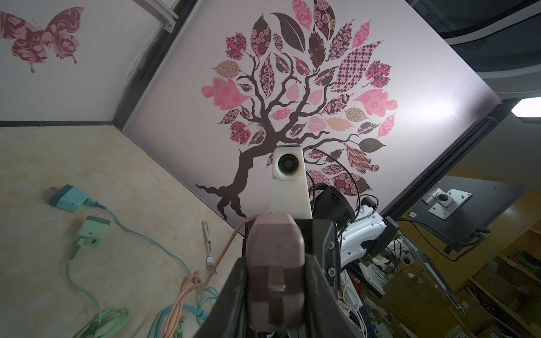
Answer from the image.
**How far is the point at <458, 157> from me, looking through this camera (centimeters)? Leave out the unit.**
65.4

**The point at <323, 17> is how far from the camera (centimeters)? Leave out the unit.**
64.0

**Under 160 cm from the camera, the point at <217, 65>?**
Yes

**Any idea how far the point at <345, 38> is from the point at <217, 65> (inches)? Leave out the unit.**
18.0

